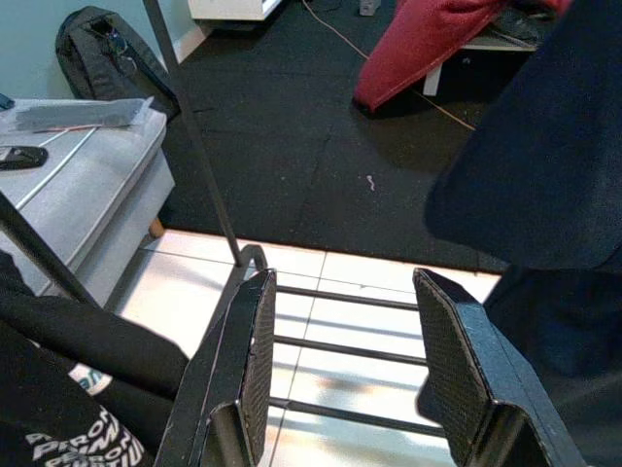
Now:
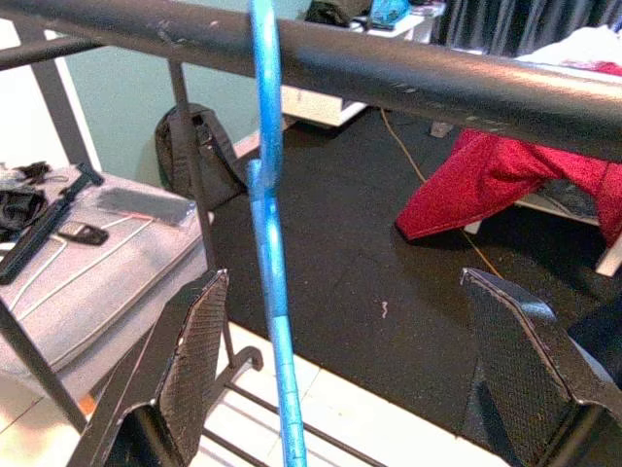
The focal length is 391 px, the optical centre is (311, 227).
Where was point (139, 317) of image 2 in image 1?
[117, 242]
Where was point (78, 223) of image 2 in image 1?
[2, 147]
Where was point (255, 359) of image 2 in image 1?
[257, 258]
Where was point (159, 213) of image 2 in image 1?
[102, 118]
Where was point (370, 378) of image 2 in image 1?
[379, 247]
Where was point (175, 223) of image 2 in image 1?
[126, 124]
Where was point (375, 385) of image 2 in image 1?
[386, 251]
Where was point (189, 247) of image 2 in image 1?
[151, 150]
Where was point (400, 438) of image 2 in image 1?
hidden
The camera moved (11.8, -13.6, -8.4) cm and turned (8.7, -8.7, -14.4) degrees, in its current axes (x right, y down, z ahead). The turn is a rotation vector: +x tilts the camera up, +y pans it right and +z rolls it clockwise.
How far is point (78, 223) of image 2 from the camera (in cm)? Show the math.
In image 1: (2, 147)
Lens distortion: small
With the camera's turn undone = (2, 147) rotated by (-8.7, 8.7, 14.4) degrees = (114, 153)
Disparity in y = 153 − 223 = -70 px
Pixels from centre = 153 − 227 = -74 px
Depth = (focal length × move down − pixels from centre × move ahead) ÷ disparity = (391 × (-13.6) − (-74) × (-8.4)) ÷ (-70) = (-5317.6 − 621.6) ÷ (-70) = -5939.2 ÷ (-70) = 84.8 cm
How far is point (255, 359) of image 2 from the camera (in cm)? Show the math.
In image 1: (257, 258)
Lens distortion: small
With the camera's turn undone = (257, 258) rotated by (-8.7, 8.7, 14.4) degrees = (302, 310)
Disparity in y = 310 − 359 = -49 px
Pixels from centre = 310 − 227 = 83 px
Depth = (focal length × move down − pixels from centre × move ahead) ÷ disparity = (391 × (-13.6) − 83 × (-8.4)) ÷ (-49) = (-5317.6 − (-697.2)) ÷ (-49) = -4620.4 ÷ (-49) = 94.3 cm
